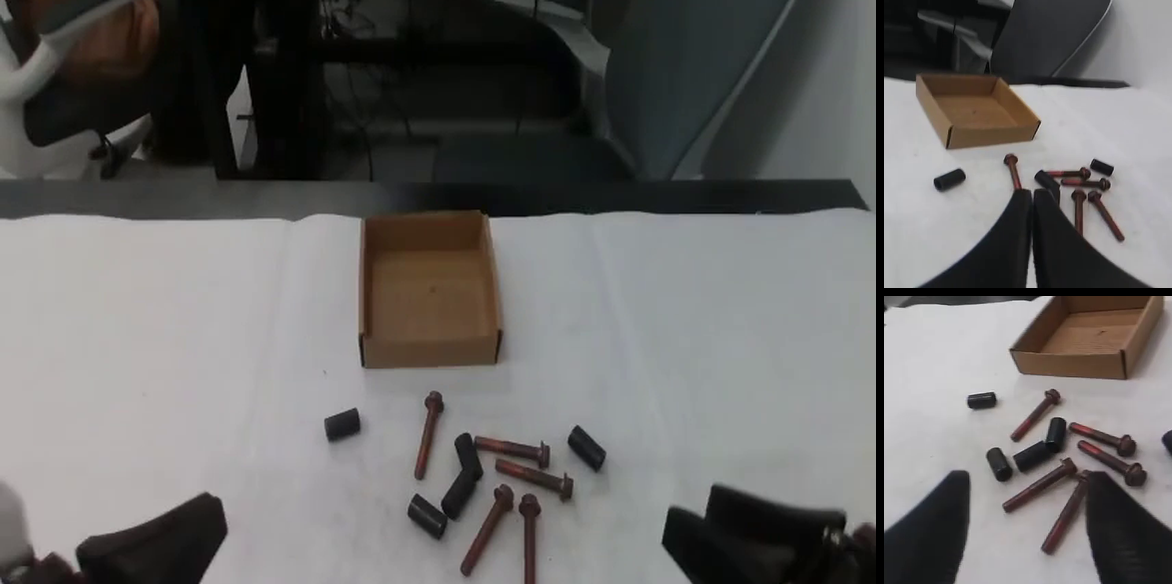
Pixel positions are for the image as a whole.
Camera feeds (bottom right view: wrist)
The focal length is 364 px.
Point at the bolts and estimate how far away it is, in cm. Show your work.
Pixel: (1040, 485)
Edges: (1002, 506), (1073, 463)
Apparent span = √((1073 − 1002)² + (506 − 463)²) = 83 px
True span ≈ 7.4 cm
Distance = focal length × true span / apparent span = 364 × 7.4 / 83 = 32.5 cm
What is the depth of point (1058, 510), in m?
0.31
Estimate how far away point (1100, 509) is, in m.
0.10
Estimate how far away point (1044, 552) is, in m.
0.29
